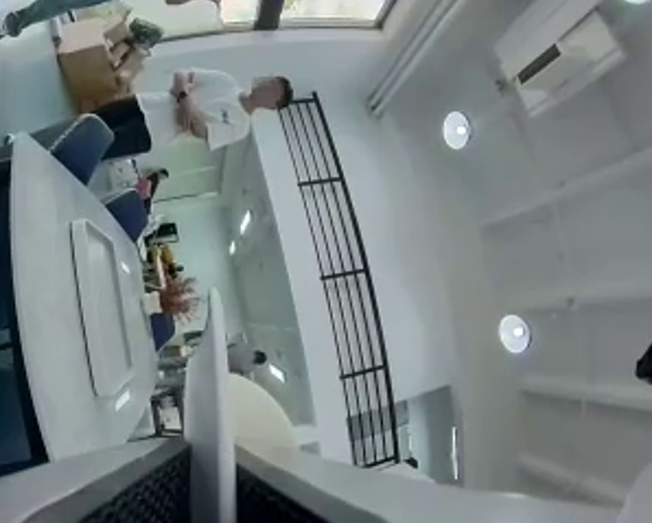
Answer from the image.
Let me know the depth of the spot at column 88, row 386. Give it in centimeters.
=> 48 cm.
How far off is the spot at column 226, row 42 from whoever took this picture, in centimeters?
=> 383 cm.
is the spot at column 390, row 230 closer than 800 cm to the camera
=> Yes.
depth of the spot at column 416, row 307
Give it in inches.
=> 211 in.
